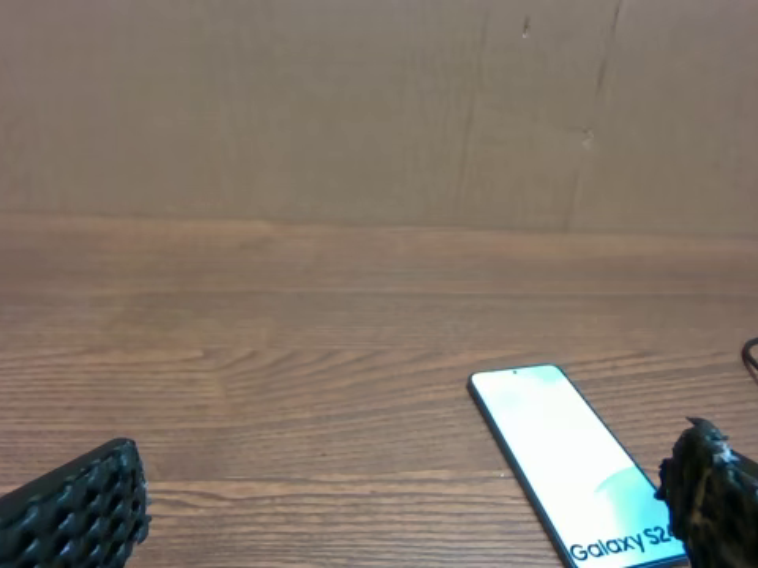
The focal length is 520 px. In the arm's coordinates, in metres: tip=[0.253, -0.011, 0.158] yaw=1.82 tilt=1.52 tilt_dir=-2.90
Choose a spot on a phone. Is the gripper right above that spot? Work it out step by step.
Phone: pixel (589, 489)
Going straight down, the gripper lands: below the picture
Gap right in the picture ~ 0.130 m
Gap up in the picture ~ 0.131 m
Picture right, in the arm's axes = (cos(yaw), sin(yaw)) = (cos(1.82), sin(1.82)) = (-0.247, 0.969)
Picture up, in the arm's axes = (-sin(yaw), cos(yaw)) = (-0.969, -0.247)
Move = gap right * picture right + gap up * picture up = 0.130 * (-0.247, 0.969) + 0.131 * (-0.969, -0.247) = (-0.159, 0.094) m
New position = tip + move = (0.253, -0.011) + (-0.159, 0.094) = (0.094, 0.083) m
Length of the move = sqrt((-0.159)**2 + 0.094**2) = 0.185 m
Lined up (within 0.02 m)? 0.185 >= 0.02, so no
